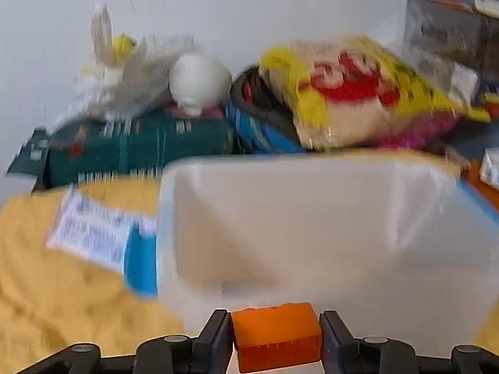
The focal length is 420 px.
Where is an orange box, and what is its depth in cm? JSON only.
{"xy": [273, 338], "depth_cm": 13.9}
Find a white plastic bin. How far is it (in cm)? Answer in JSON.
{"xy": [386, 241], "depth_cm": 44.9}
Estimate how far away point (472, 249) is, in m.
0.347
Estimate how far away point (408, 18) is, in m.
0.699
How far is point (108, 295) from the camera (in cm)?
39.0
